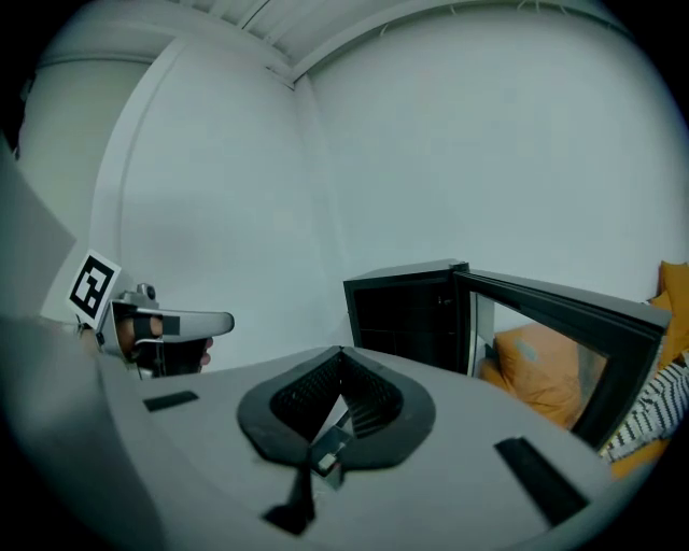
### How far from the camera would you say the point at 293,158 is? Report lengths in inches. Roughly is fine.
35 inches

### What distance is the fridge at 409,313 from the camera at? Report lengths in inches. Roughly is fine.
19 inches

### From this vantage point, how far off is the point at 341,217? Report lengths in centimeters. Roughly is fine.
90 centimeters

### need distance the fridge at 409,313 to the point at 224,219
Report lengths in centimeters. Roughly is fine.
77 centimeters

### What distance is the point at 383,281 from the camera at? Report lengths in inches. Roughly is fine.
19 inches

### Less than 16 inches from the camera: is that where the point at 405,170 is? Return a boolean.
False

